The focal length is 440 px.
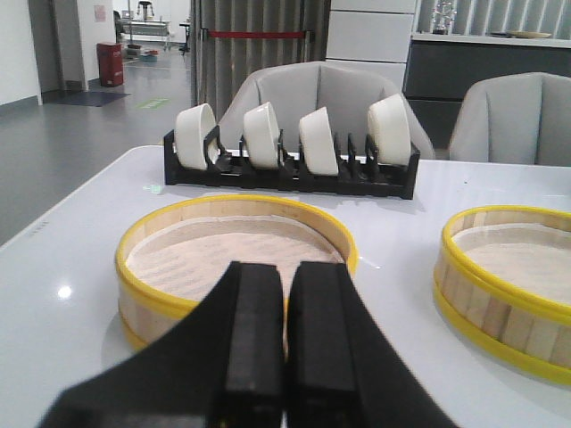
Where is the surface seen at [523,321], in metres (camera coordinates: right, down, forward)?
(0.188, 0.101, 0.350)

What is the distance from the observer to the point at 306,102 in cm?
106.8

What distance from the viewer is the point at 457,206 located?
68.9cm

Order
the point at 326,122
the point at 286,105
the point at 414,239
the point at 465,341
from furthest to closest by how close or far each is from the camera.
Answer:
1. the point at 286,105
2. the point at 326,122
3. the point at 414,239
4. the point at 465,341

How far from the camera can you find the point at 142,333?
1.141 ft

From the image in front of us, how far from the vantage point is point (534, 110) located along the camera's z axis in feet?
3.541

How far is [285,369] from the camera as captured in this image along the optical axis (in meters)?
0.078

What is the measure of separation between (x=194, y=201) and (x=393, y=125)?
1.131 feet

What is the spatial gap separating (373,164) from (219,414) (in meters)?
0.696

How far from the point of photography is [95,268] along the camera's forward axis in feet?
1.580

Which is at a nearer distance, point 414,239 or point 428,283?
point 428,283

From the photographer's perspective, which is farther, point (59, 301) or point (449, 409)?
point (59, 301)

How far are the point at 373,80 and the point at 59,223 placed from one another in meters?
0.749

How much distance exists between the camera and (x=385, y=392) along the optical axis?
2.75 inches

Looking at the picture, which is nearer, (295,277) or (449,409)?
(295,277)

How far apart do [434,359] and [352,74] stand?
80.5 cm

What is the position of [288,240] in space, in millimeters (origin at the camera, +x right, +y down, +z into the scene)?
(3, 52, 496)

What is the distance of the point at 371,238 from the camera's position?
575mm

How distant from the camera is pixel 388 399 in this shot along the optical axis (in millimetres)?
68

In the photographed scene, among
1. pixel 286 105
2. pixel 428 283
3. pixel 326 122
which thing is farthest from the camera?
pixel 286 105

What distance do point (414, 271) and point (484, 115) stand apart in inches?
27.12

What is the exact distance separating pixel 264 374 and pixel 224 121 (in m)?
0.908

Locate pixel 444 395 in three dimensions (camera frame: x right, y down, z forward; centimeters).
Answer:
(12.1, 15.4, 33.6)
